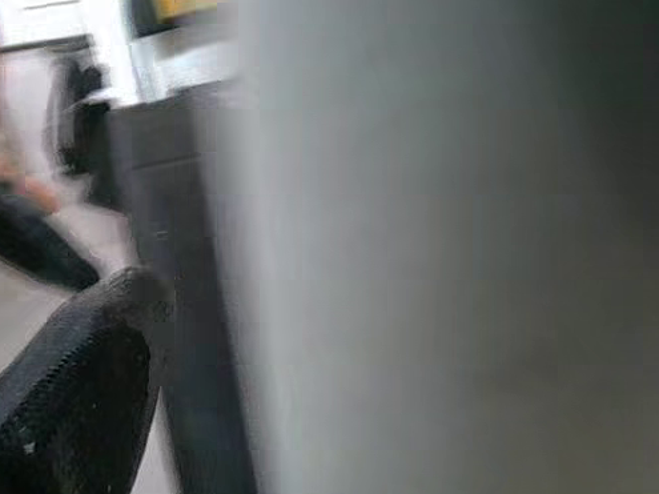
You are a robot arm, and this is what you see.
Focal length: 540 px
Input: Is the spot at 471,266 out past 20cm from the camera? Write 1 for yes and 0 for no.
Output: 0
Input: Checking: how far is the spot at 526,285 from my camera right now in centimeters? No need to be exact.
Output: 7
Input: Depth estimate for the spot at 587,25, please. I need it in centimeters. No need to be exact.
Output: 6
Input: Tell me how far into the scene the spot at 96,290 sits, measured from the camera. I need it in centimeters. No need to be exact.
Output: 8
Input: What is the distance between the camera and the spot at 555,284 in centimeters? No need to be exact.
Output: 7
Input: Estimate depth: the spot at 442,245. I need it in centimeters. No need to be exact.
Output: 7
Input: Find the real distance, not the image one, between the spot at 96,290 and the spot at 555,284. I need it in centimeters. No need to be exact.
Output: 7
